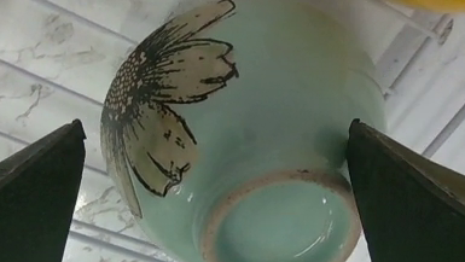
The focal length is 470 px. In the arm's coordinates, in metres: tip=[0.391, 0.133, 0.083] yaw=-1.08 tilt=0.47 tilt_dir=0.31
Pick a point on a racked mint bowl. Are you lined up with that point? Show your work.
Racked mint bowl: at (246, 143)
Spot straight below the gripper: (214, 136)
Gap right in the image ≈ 0.009 m
Gap up in the image ≈ 0.003 m
Image right, in the arm's axes = (cos(yaw), sin(yaw)) = (cos(-1.08), sin(-1.08)) = (0.471, -0.882)
Image up, in the arm's axes = (-sin(yaw), cos(yaw)) = (0.882, 0.471)
Move = gap right * image right + gap up * image up = 0.009 * (0.471, -0.882) + 0.003 * (0.882, 0.471) = (0.007, -0.007) m
Goal = tip + move = (0.391, 0.133) + (0.007, -0.007) = (0.398, 0.126) m
Length of the move = sqrt(0.007^2 + (-0.007)^2) = 0.010 m
Lined up (within 0.02 m)? 0.010 < 0.02, so yes
